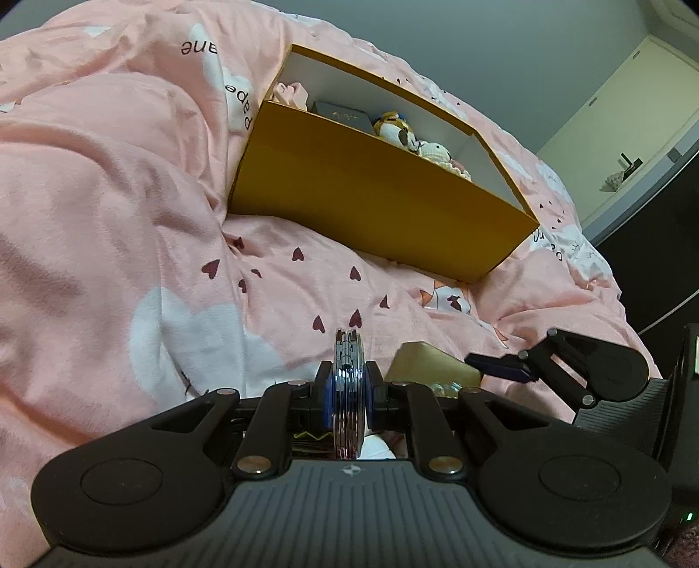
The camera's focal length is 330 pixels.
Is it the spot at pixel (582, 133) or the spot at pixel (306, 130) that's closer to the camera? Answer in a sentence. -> In the comparison between the spot at pixel (582, 133) and the spot at pixel (306, 130), the closer to the camera is the spot at pixel (306, 130).
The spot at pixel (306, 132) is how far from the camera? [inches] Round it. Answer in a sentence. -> From the lens, the spot at pixel (306, 132) is about 8 inches away.
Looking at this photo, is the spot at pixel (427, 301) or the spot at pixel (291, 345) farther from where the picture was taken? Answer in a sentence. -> Looking at the spot at pixel (427, 301) and the spot at pixel (291, 345), the one further back is the spot at pixel (427, 301).
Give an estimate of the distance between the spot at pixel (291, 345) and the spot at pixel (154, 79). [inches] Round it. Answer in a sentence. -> Measured in 3D, the distance from the spot at pixel (291, 345) to the spot at pixel (154, 79) is 12 inches.
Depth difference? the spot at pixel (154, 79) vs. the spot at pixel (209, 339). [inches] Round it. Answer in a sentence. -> Measured from the camera, the spot at pixel (154, 79) sits behind the spot at pixel (209, 339) by 3 inches.
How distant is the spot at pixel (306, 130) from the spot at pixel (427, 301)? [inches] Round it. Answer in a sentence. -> The vector from the spot at pixel (427, 301) to the spot at pixel (306, 130) has a length of 7 inches.
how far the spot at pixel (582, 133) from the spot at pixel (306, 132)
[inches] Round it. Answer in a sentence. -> The distance of the spot at pixel (582, 133) from the spot at pixel (306, 132) is about 105 inches.
